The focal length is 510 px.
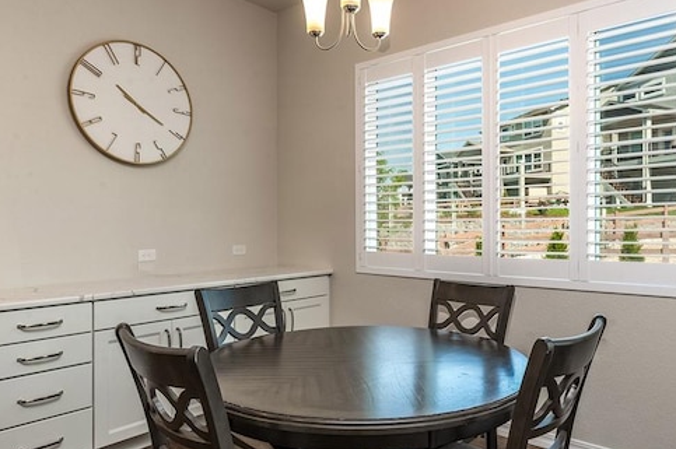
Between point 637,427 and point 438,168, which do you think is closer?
point 637,427

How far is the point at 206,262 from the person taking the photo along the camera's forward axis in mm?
4022

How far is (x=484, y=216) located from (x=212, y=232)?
2.13 m

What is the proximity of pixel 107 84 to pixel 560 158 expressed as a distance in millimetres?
2856

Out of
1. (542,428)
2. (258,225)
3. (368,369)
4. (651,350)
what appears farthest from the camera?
(258,225)

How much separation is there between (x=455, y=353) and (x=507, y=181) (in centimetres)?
138

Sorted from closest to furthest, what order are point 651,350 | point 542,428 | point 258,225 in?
1. point 542,428
2. point 651,350
3. point 258,225

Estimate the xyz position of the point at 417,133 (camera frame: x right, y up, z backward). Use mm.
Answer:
(547, 619, -3455)

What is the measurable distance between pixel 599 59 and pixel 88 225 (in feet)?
10.5

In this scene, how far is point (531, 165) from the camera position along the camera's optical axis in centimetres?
289

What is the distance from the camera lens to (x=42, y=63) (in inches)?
125

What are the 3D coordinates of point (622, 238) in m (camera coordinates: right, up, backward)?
(1.46, -0.07, -2.55)

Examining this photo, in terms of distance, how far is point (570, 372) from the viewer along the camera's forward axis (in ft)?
4.40

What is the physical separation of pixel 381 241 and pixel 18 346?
2233 millimetres

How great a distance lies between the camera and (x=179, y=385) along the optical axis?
130 cm

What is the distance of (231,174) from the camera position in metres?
4.20

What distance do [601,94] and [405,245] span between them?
155 centimetres

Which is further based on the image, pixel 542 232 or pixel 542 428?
pixel 542 232

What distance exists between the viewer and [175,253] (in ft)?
12.6

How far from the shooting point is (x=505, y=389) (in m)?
1.56

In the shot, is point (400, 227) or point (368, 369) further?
point (400, 227)

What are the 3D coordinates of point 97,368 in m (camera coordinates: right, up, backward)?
(-1.26, -0.76, -2.77)

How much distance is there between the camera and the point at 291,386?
1636 millimetres
